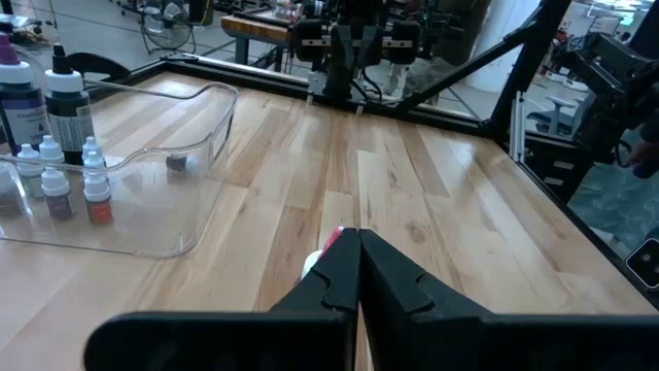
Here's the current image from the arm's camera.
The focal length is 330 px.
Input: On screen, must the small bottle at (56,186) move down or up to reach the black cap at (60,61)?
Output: up
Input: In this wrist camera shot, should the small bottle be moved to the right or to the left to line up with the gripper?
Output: right
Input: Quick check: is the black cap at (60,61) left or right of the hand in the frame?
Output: left
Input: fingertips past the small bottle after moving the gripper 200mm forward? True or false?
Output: true
